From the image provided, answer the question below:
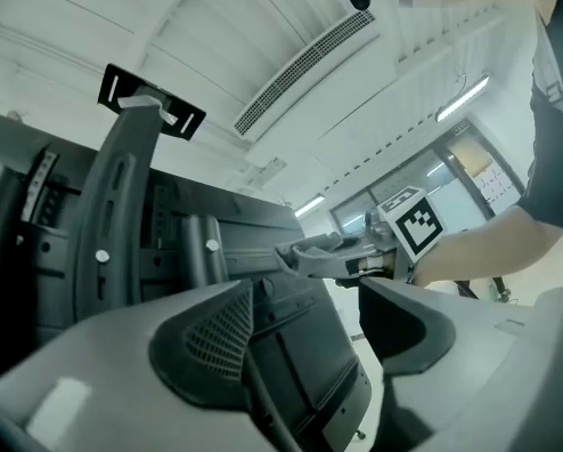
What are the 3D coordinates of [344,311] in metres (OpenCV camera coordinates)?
(1.180, 1.700, 3.132)

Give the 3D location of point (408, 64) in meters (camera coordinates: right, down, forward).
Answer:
(1.301, -1.669, 1.015)

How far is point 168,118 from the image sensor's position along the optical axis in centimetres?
26.6

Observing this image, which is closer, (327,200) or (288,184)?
(288,184)

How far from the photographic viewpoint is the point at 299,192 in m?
3.183

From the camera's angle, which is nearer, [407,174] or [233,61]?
[233,61]

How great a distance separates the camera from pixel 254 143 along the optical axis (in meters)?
1.461

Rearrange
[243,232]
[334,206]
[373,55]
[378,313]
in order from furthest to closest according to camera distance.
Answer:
[334,206] > [373,55] > [243,232] > [378,313]

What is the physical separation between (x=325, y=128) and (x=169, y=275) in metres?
1.701

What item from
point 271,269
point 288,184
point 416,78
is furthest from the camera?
point 288,184

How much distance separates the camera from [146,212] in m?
0.250

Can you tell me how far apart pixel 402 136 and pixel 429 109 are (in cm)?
68.7

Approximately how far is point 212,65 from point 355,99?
4.040 ft

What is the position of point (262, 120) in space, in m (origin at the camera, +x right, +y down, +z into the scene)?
(-0.173, -0.839, 1.231)

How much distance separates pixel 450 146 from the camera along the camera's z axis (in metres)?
2.098

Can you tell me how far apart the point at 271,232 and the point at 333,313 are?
0.322m

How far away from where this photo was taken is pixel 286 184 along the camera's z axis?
2.734 metres

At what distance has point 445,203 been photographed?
7.593 ft

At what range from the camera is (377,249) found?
0.187 m

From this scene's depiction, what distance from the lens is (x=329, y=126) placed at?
1.435 m

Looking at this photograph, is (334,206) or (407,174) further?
(334,206)

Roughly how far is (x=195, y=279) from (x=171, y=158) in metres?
1.932

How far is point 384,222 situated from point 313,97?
1.350 metres
